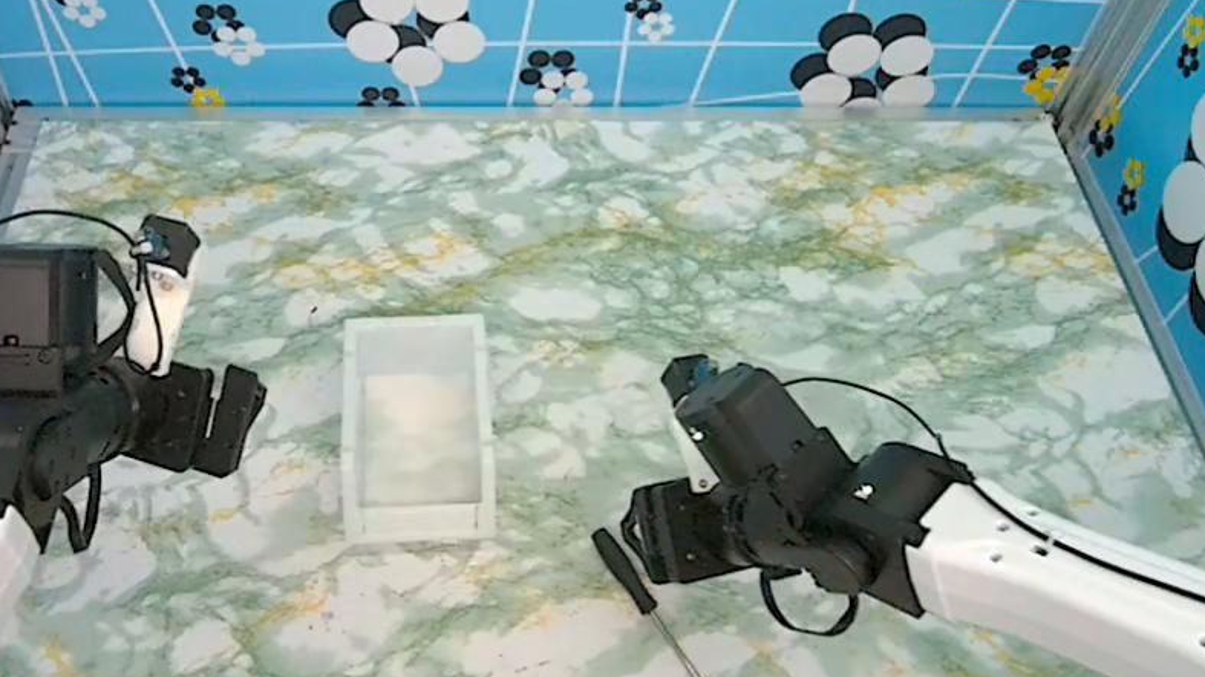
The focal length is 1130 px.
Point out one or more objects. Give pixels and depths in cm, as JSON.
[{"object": "white translucent plastic bin", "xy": [420, 434], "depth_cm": 98.2}]
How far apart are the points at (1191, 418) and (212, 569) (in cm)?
89.0
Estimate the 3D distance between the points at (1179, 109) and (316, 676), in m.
0.937
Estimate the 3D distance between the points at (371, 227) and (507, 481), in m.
0.307
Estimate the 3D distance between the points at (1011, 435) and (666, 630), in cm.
36.1
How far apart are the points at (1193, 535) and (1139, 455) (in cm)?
7.5
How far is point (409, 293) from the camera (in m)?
1.080
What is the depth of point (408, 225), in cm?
113.7
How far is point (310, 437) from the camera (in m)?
0.985
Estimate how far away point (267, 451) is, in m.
0.973
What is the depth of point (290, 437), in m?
0.985
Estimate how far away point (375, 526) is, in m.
0.889
